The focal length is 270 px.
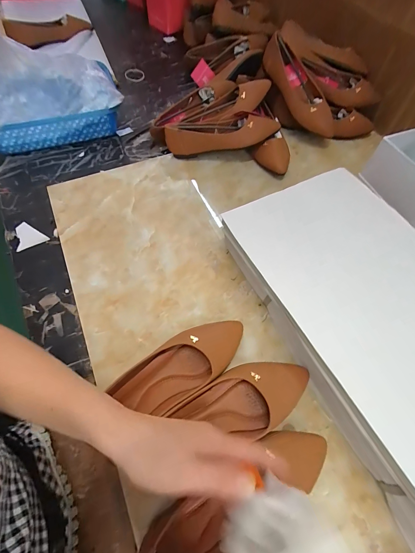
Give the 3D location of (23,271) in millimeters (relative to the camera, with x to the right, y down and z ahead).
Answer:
(-327, -8, 473)

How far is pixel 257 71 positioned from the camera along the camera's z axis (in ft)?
2.343

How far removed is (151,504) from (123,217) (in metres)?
0.459

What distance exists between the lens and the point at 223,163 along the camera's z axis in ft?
1.969

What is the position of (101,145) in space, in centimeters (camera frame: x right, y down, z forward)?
(-25.3, -31.4, 63.5)

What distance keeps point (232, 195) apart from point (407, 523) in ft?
1.826

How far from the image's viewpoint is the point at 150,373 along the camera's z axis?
377 mm

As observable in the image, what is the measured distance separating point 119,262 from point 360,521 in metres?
0.493

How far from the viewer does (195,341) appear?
1.248 feet

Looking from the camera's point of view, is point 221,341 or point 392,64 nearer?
point 221,341

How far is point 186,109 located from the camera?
2.102ft

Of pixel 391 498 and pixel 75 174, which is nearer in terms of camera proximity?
pixel 391 498

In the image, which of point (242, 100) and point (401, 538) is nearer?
point (401, 538)

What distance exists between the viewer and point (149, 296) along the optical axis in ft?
1.481

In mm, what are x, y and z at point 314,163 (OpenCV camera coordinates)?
(252, -267, 626)

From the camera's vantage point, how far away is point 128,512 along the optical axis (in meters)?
0.319

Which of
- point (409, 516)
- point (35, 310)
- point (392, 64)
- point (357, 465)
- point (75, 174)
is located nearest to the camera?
point (409, 516)

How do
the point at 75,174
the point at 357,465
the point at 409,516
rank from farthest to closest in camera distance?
the point at 75,174, the point at 357,465, the point at 409,516

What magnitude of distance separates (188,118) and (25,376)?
61.0 centimetres

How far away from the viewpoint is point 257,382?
14.03 inches

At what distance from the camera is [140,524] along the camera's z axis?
31.3 cm

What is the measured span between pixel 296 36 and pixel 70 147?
0.625 metres

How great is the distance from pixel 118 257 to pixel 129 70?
2.381 feet
